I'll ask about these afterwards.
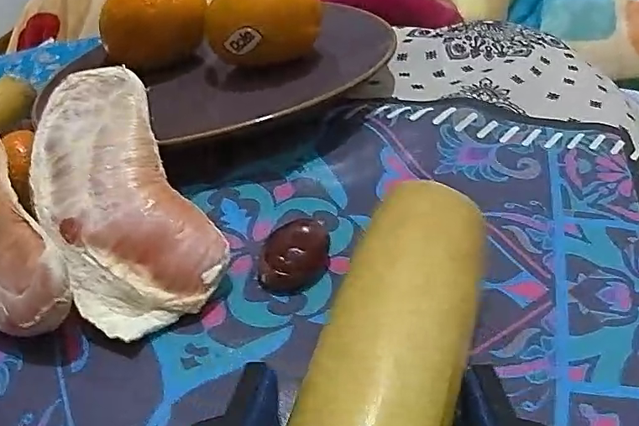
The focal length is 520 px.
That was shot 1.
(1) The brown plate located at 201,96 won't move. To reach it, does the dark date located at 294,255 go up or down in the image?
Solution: up
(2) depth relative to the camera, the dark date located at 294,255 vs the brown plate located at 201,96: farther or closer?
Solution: closer
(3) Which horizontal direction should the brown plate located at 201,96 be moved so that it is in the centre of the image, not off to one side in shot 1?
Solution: right
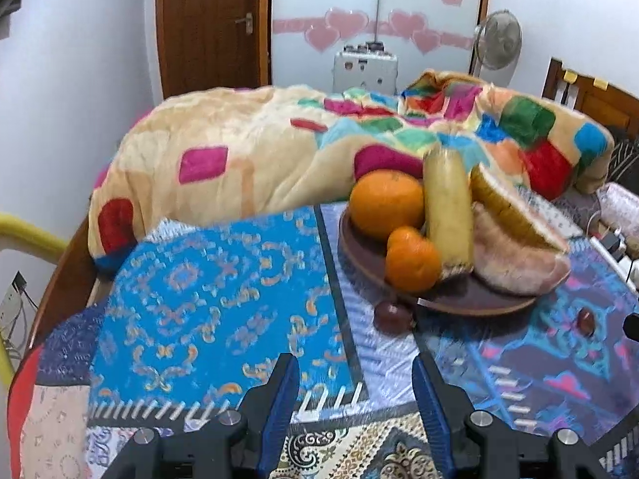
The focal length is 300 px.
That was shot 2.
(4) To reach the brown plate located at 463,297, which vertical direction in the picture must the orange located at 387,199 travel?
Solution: down
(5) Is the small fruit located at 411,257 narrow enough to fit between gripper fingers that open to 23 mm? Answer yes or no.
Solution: no
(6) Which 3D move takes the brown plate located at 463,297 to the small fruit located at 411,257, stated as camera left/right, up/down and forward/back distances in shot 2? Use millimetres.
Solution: 44 left / 26 up / 27 back
